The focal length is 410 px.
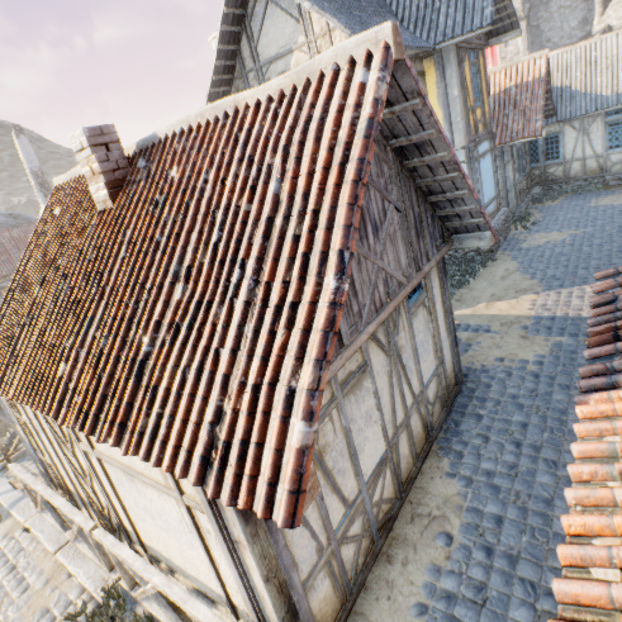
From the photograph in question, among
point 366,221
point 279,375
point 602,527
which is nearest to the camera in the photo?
point 602,527

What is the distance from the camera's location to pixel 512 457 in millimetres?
6587

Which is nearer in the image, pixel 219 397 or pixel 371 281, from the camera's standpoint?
pixel 219 397

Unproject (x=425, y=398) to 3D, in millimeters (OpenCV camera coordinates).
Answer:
(1864, 1421, 6914)

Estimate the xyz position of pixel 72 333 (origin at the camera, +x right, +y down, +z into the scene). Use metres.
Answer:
(-3.29, 0.30, 5.42)

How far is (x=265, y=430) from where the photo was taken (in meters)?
3.06

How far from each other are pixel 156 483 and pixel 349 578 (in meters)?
2.68

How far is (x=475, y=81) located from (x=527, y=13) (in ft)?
137

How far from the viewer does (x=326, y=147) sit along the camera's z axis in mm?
3703

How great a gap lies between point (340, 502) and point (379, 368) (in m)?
1.75

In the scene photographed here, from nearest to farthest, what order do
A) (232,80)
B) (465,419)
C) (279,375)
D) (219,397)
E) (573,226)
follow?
(279,375)
(219,397)
(465,419)
(232,80)
(573,226)

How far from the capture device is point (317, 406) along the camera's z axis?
115 inches

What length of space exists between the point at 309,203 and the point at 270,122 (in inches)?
55.7

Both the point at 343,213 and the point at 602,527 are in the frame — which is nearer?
the point at 602,527

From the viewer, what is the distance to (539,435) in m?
6.88

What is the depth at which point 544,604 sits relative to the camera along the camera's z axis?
15.5ft

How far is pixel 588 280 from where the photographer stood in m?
11.3

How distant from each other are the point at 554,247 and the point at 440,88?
21.5 ft

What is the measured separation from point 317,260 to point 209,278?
4.45 ft

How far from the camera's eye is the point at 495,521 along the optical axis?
5.71m

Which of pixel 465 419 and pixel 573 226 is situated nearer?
pixel 465 419

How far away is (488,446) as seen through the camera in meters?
6.90

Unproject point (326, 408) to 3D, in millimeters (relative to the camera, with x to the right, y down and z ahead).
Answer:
(155, 1067, 4579)
